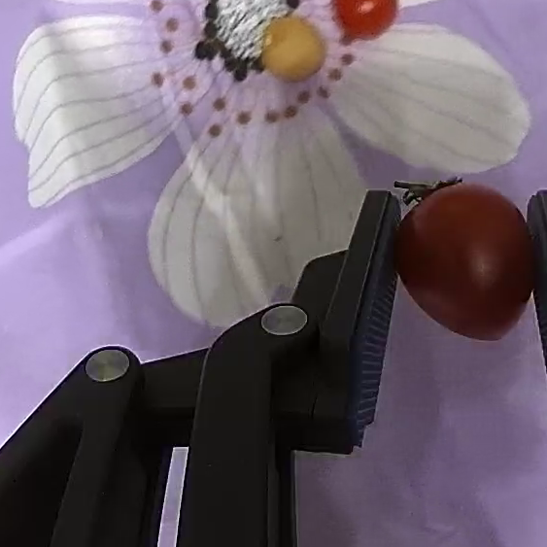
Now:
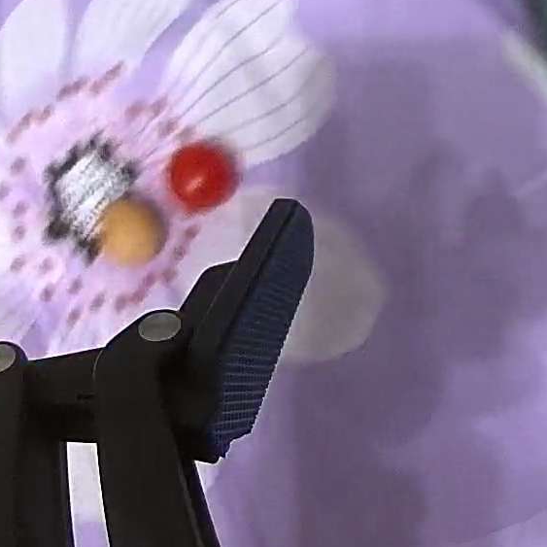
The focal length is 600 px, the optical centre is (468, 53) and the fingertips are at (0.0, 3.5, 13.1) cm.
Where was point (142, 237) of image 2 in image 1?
[307, 51]
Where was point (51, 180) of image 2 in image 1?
out of view
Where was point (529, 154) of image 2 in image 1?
out of view
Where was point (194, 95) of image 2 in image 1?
out of view
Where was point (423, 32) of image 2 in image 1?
out of view
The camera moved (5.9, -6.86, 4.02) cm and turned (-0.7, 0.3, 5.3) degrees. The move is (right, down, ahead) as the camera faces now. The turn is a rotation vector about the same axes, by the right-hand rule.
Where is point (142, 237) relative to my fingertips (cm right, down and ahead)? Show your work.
Same point in image 1: (307, 51)
Lens distortion: too large to triangulate
Depth ≈ 19.8 cm
Right of the camera ≈ -12.5 cm
Down from the camera ≈ 7.0 cm
Offset = (right, down, depth) − fingertips = (-12.5, 7.0, 19.8) − (0.0, 3.5, 13.1) = (-12.5, 3.5, 6.7) cm
If I closed now, would that point be between the fingertips? no
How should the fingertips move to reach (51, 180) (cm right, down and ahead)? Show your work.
Same point in image 1: out of view, so can't triangulate
Depth ≈ 20.0 cm
Right of the camera ≈ -17.2 cm
Down from the camera ≈ 5.2 cm
Offset = (right, down, depth) − fingertips = (-17.2, 5.2, 20.0) − (0.0, 3.5, 13.1) = (-17.2, 1.7, 6.9) cm
If I closed now, would that point be between the fingertips? no
